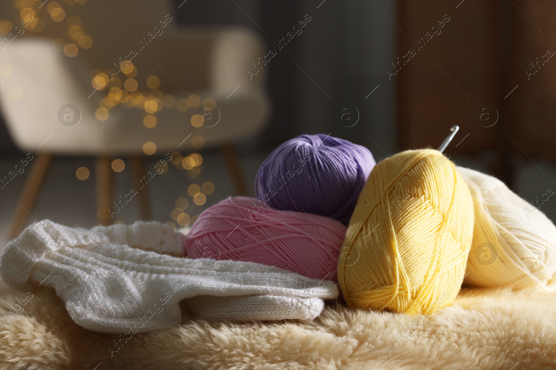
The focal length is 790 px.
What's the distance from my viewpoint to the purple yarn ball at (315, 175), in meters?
0.63 meters

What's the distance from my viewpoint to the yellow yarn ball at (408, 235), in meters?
0.57 meters

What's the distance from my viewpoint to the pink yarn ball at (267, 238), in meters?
0.62 meters

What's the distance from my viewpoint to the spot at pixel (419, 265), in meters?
0.57 meters

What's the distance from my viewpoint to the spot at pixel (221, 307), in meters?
0.57 meters

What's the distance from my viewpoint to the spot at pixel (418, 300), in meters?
0.57 meters

